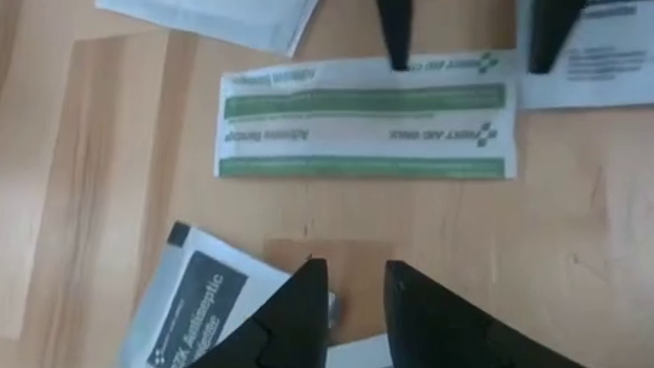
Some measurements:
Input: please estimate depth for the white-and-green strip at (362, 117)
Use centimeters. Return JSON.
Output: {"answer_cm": 13.6}
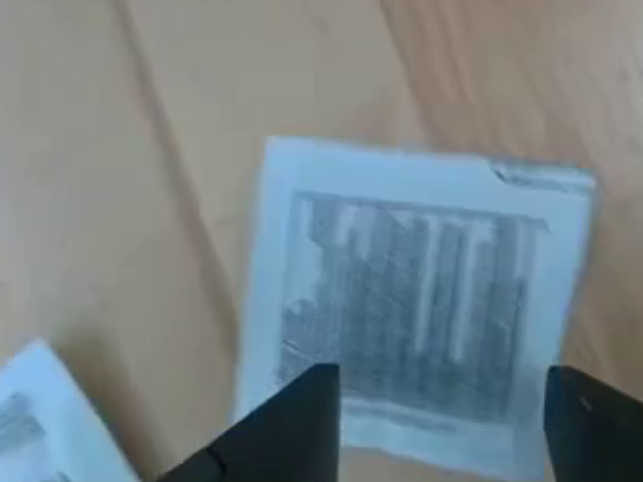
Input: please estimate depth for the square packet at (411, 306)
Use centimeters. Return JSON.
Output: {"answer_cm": 11.8}
